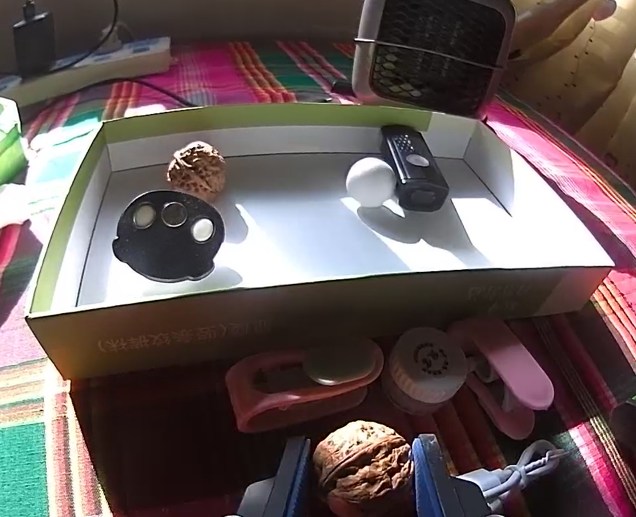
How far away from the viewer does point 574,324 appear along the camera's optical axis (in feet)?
0.582

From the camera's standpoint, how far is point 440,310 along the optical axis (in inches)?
5.86

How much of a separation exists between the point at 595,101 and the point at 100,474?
0.852 metres

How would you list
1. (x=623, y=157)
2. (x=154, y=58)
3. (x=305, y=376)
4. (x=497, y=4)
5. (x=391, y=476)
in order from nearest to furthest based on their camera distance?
(x=391, y=476) → (x=305, y=376) → (x=497, y=4) → (x=154, y=58) → (x=623, y=157)

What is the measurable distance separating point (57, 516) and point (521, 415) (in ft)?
0.546

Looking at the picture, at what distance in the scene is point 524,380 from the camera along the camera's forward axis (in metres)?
0.122

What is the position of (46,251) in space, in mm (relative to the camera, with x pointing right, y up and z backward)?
(-96, 8, -124)

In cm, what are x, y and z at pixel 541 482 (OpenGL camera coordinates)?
(8.1, -7.8, -11.6)

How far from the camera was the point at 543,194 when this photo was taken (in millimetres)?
205

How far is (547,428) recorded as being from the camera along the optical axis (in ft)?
0.436

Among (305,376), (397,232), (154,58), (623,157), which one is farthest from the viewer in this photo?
(623,157)

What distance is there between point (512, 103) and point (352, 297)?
0.452m

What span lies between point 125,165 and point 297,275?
134 millimetres

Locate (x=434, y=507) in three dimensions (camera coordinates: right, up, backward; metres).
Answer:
(0.025, -0.053, -0.074)

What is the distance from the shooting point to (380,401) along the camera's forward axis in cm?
13.7

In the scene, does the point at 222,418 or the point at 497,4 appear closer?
the point at 222,418

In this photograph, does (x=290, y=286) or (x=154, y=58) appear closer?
(x=290, y=286)

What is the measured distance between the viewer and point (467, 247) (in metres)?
0.204

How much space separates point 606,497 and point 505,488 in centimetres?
5.9

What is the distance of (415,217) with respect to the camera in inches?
8.56

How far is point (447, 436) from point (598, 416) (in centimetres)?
7.8

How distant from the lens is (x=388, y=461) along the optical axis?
0.099 meters

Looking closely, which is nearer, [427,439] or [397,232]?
[427,439]
